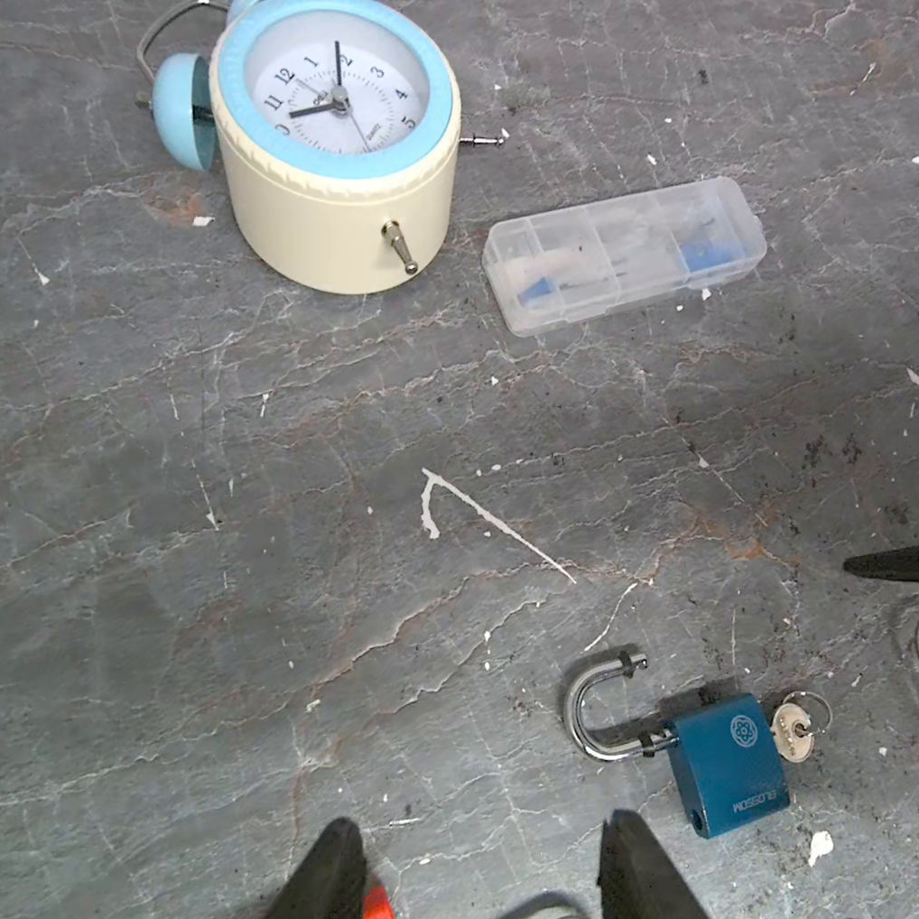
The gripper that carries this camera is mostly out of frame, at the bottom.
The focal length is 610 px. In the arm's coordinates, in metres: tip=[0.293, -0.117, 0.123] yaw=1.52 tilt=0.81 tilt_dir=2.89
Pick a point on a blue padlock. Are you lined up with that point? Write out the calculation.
Blue padlock: at (729, 764)
Spot straight below the gripper: (409, 794)
Error right in the image ≈ 0.109 m
Error up in the image ≈ 0.007 m
Image right, in the arm's axes = (cos(yaw), sin(yaw)) = (cos(1.52), sin(1.52)) = (0.051, 0.999)
Image up, in the arm's axes = (-sin(yaw), cos(yaw)) = (-0.999, 0.051)
Move = error right × image right + error up × image up = 0.109 × (0.051, 0.999) + 0.007 × (-0.999, 0.051) = (-0.001, 0.109) m
Goal = tip + move = (0.293, -0.117) + (-0.001, 0.109) = (0.292, -0.008) m
Distance to move = √((-0.001)² + 0.109²) = 0.109 m
Lined up (within 0.02 m)? 0.109 ≥ 0.02, so no
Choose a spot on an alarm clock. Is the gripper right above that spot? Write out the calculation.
Alarm clock: at (337, 141)
Spot straight below the gripper: (409, 794)
Error right in the image ≈ -0.035 m
Error up in the image ≈ 0.188 m
Image right, in the arm's axes = (cos(yaw), sin(yaw)) = (cos(1.52), sin(1.52)) = (0.051, 0.999)
Image up, in the arm's axes = (-sin(yaw), cos(yaw)) = (-0.999, 0.051)
Move = error right × image right + error up × image up = -0.035 × (0.051, 0.999) + 0.188 × (-0.999, 0.051) = (-0.190, -0.025) m
Goal = tip + move = (0.293, -0.117) + (-0.190, -0.025) = (0.103, -0.142) m
Distance to move = √((-0.190)² + (-0.025)²) = 0.192 m
Lined up (within 0.02 m)? 0.192 ≥ 0.02, so no
